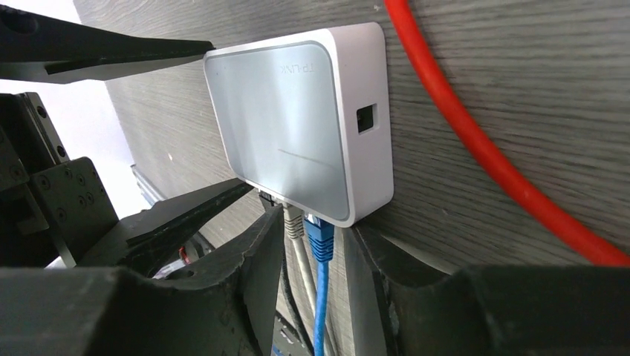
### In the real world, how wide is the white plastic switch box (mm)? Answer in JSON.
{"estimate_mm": 68}

